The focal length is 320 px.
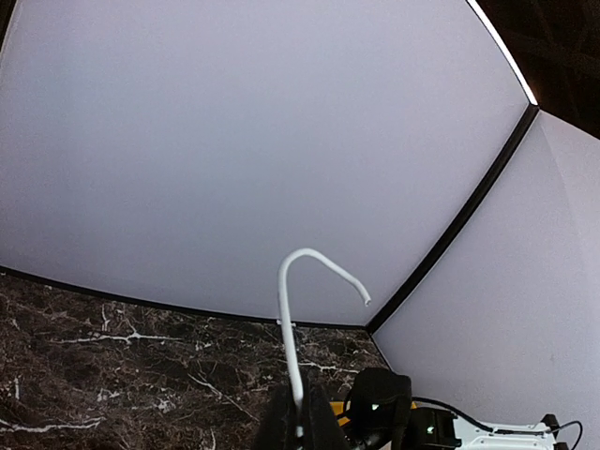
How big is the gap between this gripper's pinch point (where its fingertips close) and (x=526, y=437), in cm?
44.6

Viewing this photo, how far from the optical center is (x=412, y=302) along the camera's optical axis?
1.021 meters

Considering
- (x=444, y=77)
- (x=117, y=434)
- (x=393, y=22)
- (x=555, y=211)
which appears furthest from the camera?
(x=555, y=211)

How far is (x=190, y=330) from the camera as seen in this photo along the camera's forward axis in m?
0.673

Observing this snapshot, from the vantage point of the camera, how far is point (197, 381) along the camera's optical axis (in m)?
0.570

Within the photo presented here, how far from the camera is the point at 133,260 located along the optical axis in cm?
62.0

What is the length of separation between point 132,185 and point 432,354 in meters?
0.950

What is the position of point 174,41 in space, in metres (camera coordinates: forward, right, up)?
(0.428, -0.185, 0.292)

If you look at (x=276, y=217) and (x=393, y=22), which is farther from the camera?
(x=276, y=217)

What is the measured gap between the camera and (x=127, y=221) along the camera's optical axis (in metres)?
0.570

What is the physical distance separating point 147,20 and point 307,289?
0.728m

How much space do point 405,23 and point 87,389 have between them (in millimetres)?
902

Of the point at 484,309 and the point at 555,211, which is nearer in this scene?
the point at 555,211

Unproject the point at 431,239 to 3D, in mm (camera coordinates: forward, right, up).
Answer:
(953, 441, -42)

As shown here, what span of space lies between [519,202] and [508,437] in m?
0.710

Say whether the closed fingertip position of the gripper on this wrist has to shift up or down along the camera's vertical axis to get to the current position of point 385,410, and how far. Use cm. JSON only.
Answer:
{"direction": "down", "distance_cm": 15.0}

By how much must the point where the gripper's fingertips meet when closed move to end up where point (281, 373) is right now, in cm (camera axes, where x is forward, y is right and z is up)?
(61.1, -2.7, -29.2)

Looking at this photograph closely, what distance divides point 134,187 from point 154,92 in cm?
18.0

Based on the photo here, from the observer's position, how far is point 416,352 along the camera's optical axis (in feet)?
3.102

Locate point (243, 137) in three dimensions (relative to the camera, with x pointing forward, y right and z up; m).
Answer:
(0.566, -0.089, 0.162)

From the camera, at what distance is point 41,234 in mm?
507

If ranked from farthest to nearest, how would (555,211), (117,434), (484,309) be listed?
(484,309)
(555,211)
(117,434)

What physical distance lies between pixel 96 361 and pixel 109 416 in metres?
0.112

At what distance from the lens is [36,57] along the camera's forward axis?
1.134 feet

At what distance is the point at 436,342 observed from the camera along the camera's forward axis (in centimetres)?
90.0

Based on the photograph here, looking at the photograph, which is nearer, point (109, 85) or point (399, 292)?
point (109, 85)

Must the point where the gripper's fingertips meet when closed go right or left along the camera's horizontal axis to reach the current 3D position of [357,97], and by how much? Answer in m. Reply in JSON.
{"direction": "right", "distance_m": 0.128}
